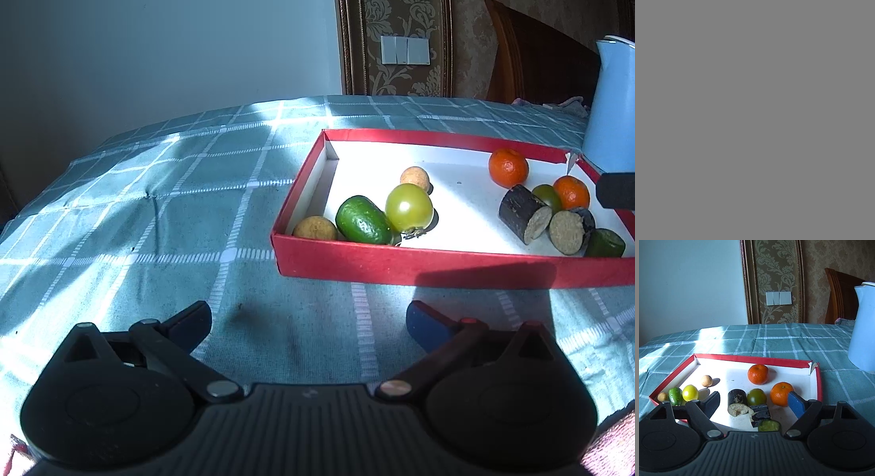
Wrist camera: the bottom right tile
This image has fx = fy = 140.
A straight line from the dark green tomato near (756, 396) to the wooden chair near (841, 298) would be 101 centimetres long.
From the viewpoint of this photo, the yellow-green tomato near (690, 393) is 23 centimetres away.
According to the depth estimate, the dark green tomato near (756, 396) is 21 centimetres from the camera.
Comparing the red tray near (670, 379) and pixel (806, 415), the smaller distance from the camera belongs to pixel (806, 415).
